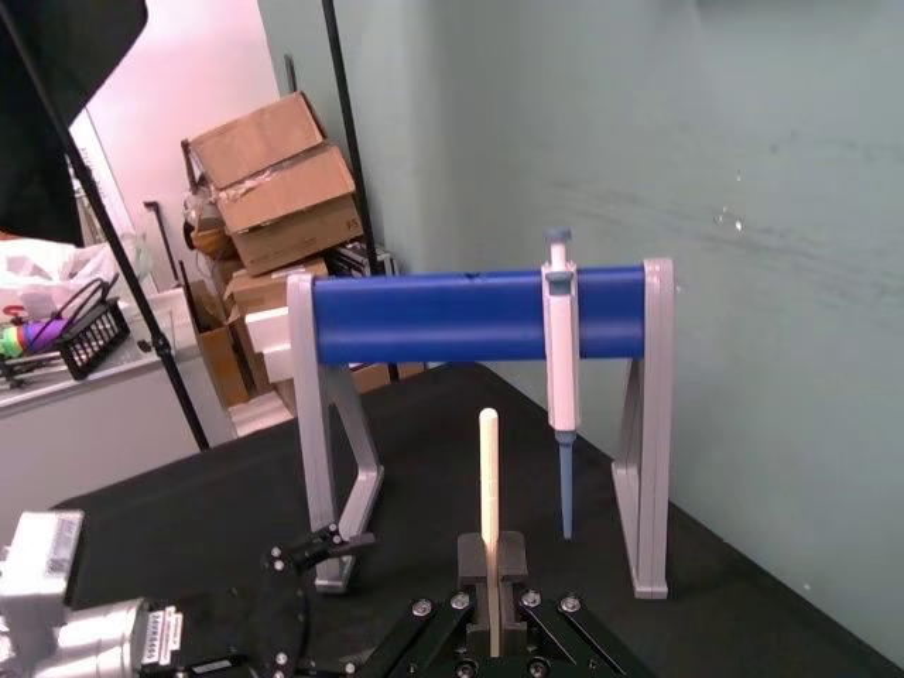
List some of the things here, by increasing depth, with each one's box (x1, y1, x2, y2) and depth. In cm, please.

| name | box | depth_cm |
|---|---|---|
| black plastic basket | [55, 298, 130, 380] | 111.2 |
| white plastic bag | [0, 236, 150, 322] | 115.6 |
| cardboard box | [189, 93, 323, 189] | 158.0 |
| cardboard box | [216, 143, 355, 236] | 162.5 |
| cardboard box | [225, 258, 328, 315] | 165.2 |
| cardboard box | [233, 196, 362, 275] | 170.1 |
| cardboard box | [274, 363, 425, 415] | 173.2 |
| cardboard box | [186, 281, 250, 408] | 203.9 |

